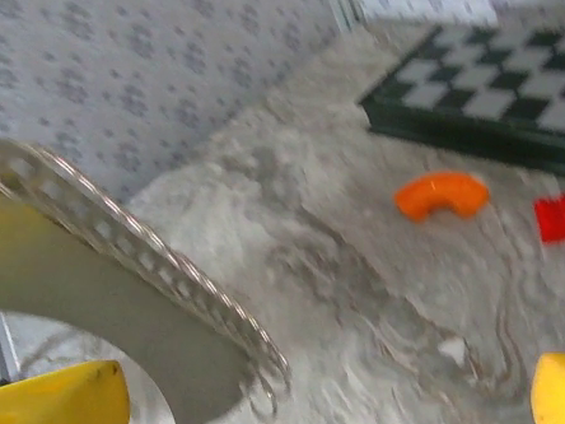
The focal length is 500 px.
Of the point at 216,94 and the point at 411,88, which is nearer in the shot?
the point at 411,88

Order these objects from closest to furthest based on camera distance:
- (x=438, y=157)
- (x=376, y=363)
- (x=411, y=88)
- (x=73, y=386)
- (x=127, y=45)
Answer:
(x=73, y=386) → (x=376, y=363) → (x=438, y=157) → (x=411, y=88) → (x=127, y=45)

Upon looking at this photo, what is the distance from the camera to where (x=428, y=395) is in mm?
346

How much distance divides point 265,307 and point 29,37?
474 millimetres

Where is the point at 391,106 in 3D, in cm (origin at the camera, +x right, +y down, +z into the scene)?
(12.3, -12.0, 55.1)

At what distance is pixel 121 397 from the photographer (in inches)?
3.84

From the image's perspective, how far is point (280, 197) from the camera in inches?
23.15

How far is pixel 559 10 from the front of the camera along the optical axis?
1.939 ft

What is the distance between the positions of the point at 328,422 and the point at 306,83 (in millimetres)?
543

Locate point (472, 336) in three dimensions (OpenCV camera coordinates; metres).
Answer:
(0.141, 0.093, 0.361)

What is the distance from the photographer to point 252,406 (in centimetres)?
40.3

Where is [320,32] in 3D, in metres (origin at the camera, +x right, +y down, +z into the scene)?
(0.069, -0.330, 0.898)

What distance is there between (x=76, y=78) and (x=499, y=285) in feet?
1.985

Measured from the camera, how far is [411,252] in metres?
0.443

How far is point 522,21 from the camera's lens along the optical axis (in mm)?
644

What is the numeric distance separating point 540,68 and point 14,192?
0.498 m

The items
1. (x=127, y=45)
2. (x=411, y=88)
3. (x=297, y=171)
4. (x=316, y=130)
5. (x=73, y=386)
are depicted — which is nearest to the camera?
(x=73, y=386)

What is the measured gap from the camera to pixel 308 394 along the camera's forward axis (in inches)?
15.36

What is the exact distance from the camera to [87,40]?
27.23 inches

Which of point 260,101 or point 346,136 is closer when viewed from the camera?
point 346,136

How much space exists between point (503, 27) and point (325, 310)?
404mm

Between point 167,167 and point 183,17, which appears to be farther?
point 167,167

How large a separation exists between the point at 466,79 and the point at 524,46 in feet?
0.253
